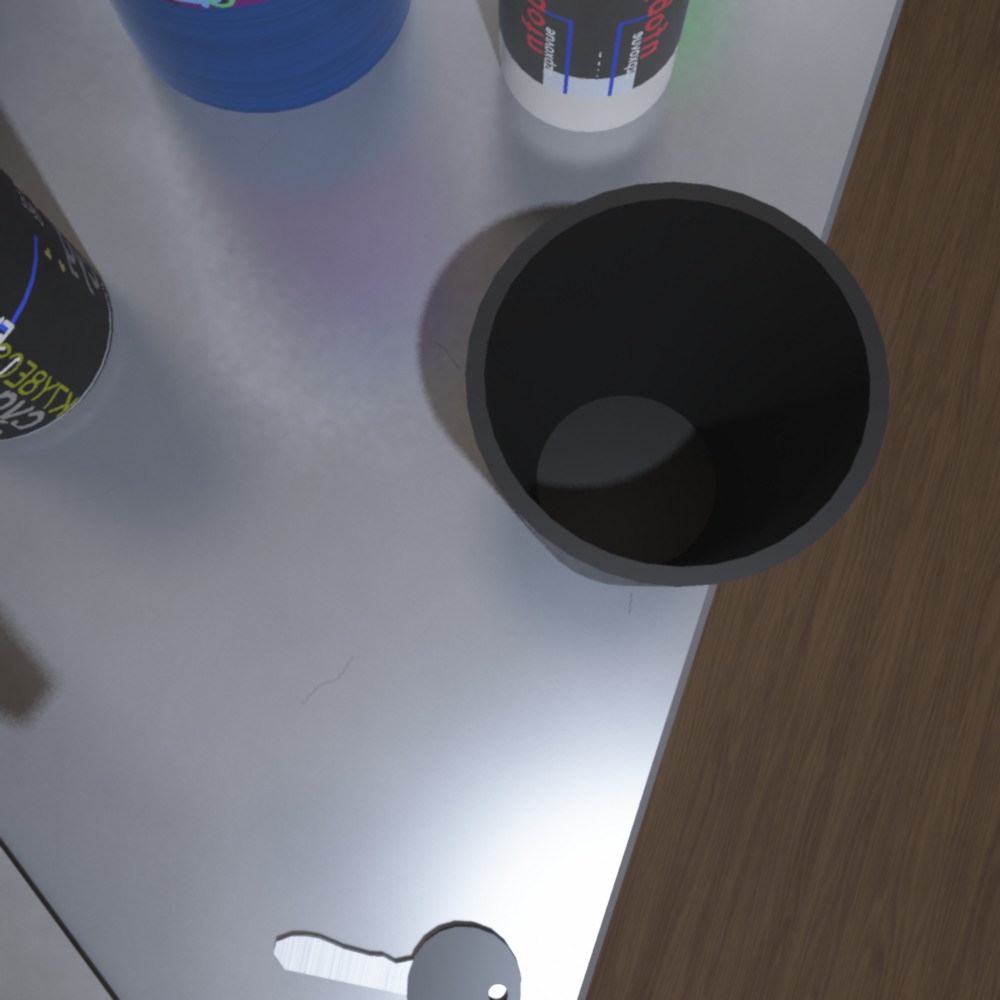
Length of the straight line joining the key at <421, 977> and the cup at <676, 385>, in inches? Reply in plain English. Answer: distance from the key at <421, 977> to the cup at <676, 385> is roughly 5.4 inches
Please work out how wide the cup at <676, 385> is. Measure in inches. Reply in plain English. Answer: The estimated width of the cup at <676, 385> is 2.6 inches.
